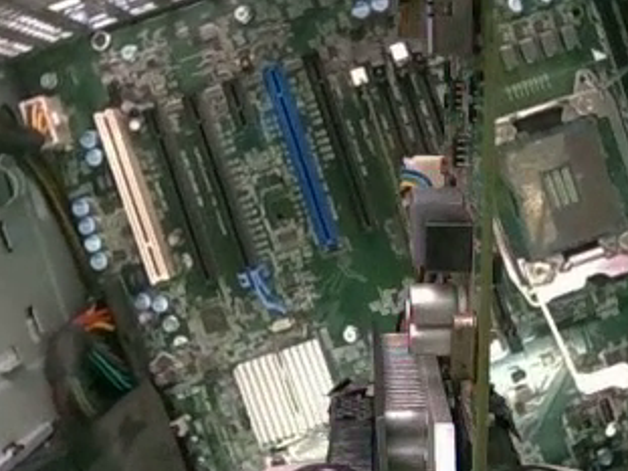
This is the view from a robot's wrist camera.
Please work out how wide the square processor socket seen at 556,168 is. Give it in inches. 1.9 in
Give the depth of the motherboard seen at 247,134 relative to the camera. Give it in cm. 38.8 cm
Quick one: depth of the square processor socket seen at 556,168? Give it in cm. 38.8 cm
